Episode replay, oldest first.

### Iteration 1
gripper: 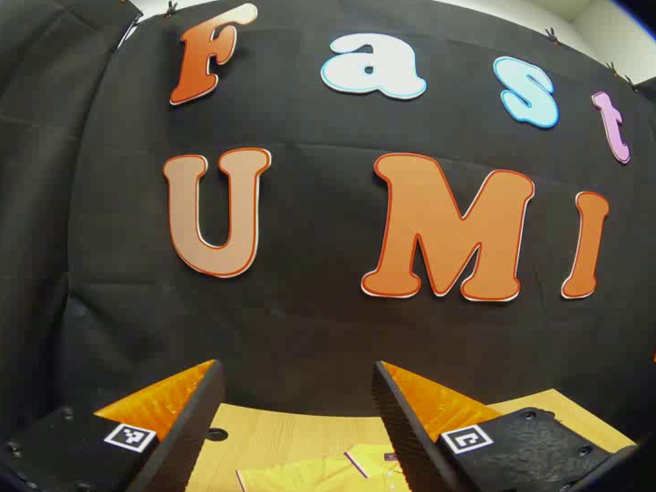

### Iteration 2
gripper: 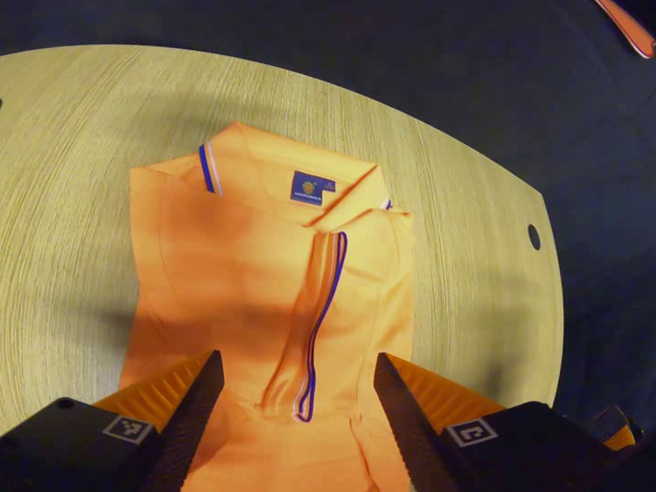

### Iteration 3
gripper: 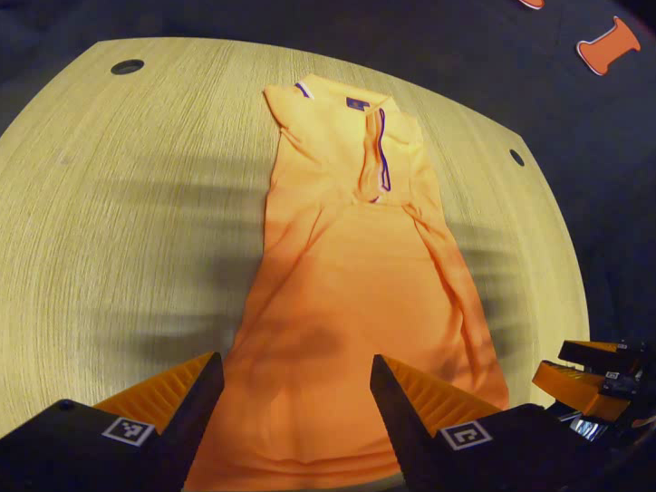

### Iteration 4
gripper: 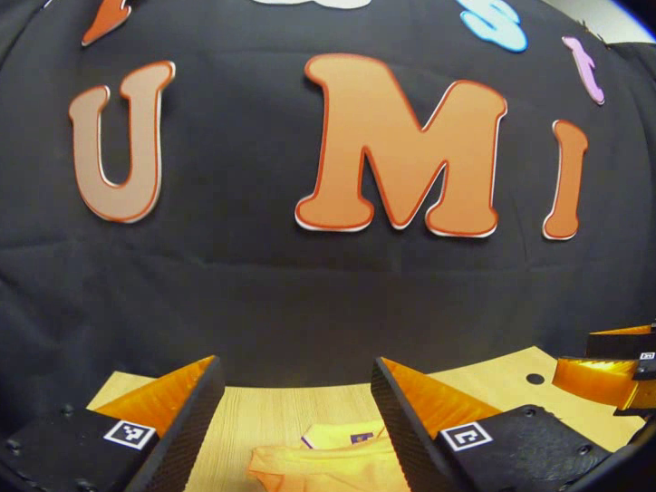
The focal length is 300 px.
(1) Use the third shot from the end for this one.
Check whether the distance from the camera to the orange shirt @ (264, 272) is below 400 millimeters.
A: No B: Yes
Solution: B
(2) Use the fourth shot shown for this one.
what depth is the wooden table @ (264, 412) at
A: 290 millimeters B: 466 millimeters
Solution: B
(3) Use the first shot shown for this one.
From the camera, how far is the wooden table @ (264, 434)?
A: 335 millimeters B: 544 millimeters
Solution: B
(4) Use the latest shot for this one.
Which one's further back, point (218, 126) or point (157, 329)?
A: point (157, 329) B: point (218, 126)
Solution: A
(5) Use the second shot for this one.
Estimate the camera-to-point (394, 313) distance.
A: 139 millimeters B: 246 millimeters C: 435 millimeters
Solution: B
